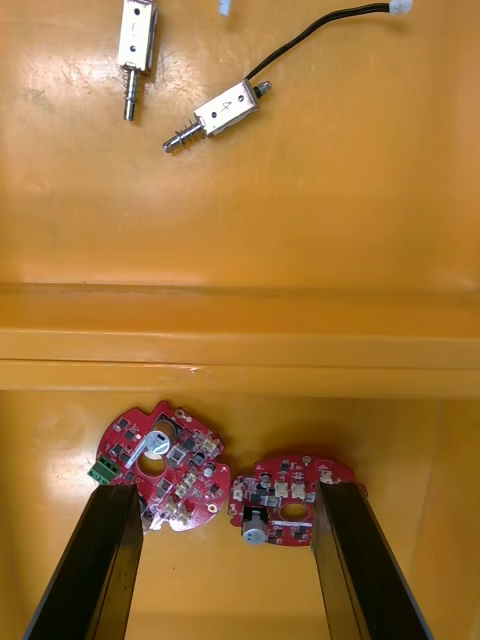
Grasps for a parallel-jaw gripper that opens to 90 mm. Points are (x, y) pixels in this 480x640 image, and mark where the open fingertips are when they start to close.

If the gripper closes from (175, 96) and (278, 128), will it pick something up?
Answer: Yes

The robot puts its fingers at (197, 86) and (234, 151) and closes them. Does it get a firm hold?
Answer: Yes

